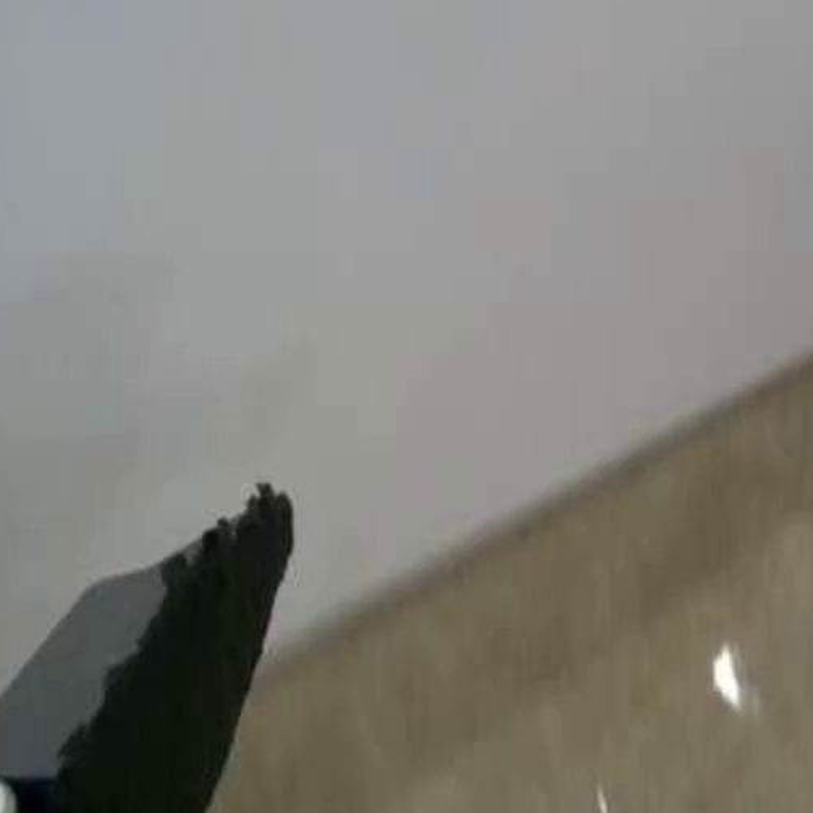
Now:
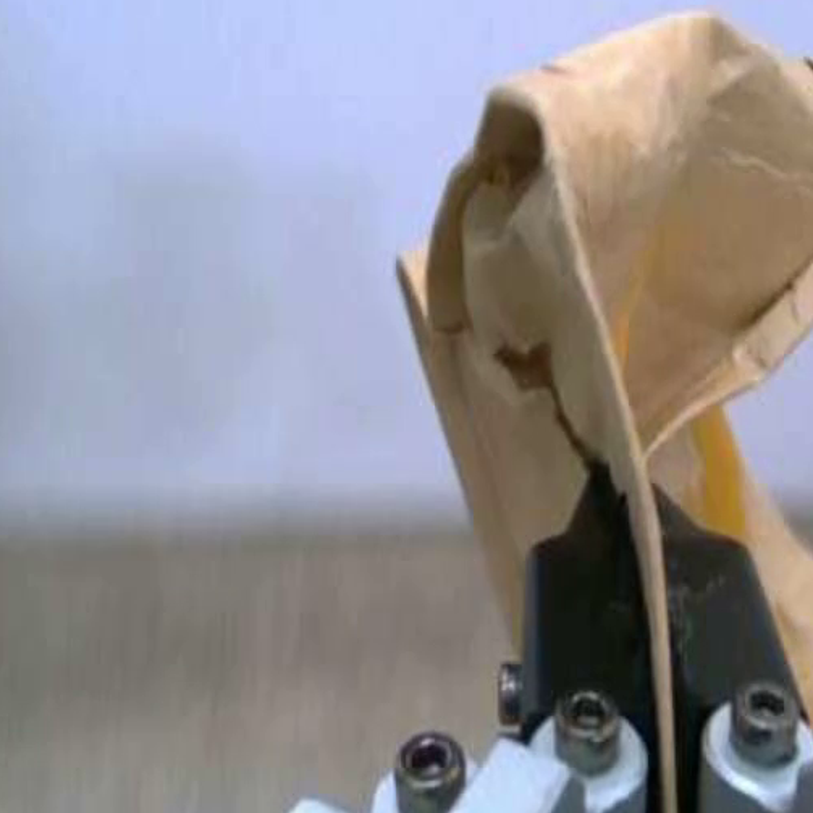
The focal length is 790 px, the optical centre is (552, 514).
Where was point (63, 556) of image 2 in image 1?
hidden
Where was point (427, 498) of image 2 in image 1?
[479, 522]
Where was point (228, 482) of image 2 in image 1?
[285, 608]
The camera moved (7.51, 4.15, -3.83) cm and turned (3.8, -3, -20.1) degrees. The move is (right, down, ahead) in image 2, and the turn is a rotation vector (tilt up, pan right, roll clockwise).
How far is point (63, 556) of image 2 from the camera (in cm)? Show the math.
Same point in image 1: hidden, so can't triangulate
Depth by eye ~ 57.7 cm
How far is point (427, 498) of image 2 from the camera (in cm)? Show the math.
Same point in image 1: (479, 522)
Lens distortion: small
Corrected for the turn = (479, 522) rotated by (-3.8, 3, 20.1) degrees = (512, 555)
Shift in x = 512 - 427 = 85 px
Pixels from centre = 512 - 552 = -40 px
Depth = (focal length * move right - pixels from centre * move ahead) / shift = (790 * 7.51 - (-40) * (-3.83)) / 85 = (5932.9 - 153.2) / 85 = 5779.7 / 85 = 68.0 cm
